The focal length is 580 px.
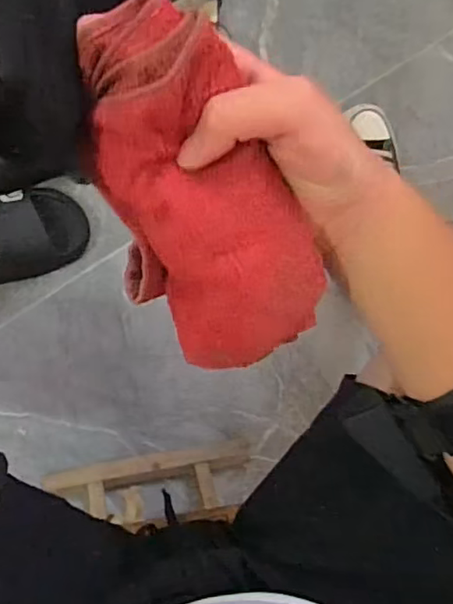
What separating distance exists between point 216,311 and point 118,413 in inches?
22.65

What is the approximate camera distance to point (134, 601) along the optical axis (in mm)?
429

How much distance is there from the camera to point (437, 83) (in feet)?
3.16

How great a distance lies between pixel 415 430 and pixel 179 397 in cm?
55.1

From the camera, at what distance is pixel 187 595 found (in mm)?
437

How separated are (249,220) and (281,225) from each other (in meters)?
0.02

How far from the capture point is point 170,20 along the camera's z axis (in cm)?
26.0

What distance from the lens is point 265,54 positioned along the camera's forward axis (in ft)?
3.02

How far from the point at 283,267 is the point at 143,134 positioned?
0.10 metres

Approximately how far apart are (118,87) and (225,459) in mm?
698

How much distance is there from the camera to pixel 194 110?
28.2 centimetres

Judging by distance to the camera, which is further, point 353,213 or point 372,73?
point 372,73

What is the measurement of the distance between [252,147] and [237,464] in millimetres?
672

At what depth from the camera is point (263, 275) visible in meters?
0.31

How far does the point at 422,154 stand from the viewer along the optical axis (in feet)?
3.24

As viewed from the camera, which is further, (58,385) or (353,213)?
(58,385)

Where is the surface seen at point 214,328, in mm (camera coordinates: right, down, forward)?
(-8, 15, 330)

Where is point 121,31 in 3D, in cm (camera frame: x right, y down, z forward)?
(-4.8, -12.1, 26.1)

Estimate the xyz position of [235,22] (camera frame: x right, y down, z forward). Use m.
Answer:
(0.010, -0.426, 0.910)

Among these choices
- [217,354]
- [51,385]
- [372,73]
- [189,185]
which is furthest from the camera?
[372,73]

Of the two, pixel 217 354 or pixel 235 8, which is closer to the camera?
pixel 217 354

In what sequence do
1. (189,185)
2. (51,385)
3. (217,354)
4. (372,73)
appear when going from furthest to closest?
(372,73), (51,385), (217,354), (189,185)

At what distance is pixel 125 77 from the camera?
0.884 feet
